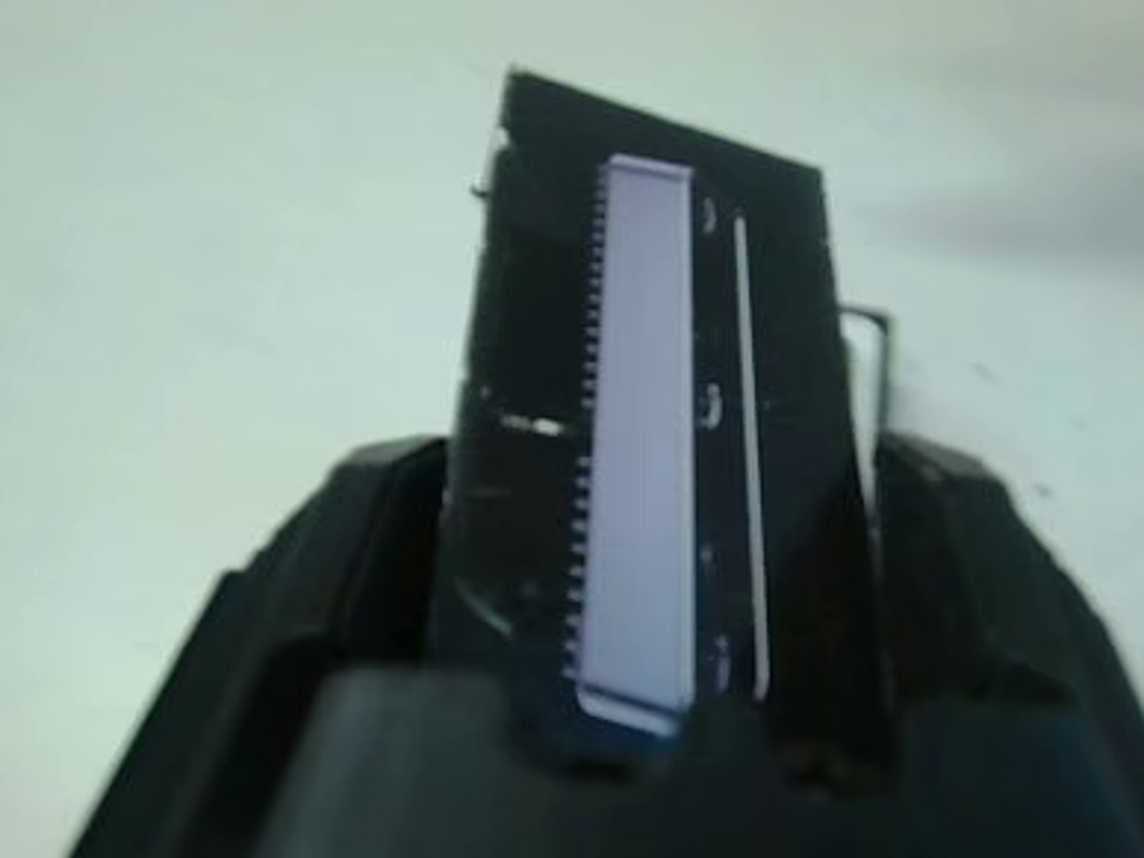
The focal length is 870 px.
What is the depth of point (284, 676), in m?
0.072
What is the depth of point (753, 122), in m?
0.331
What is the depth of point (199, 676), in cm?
7.1
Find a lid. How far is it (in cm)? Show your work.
Position in the image: (656, 411)
Edges: (455, 423), (850, 423)
Apparent size = 850 - 455 = 395 px
True size ≈ 5.0 cm
Depth = focal length * true size / apparent size = 870 * 5.0 / 395 = 11.0 cm
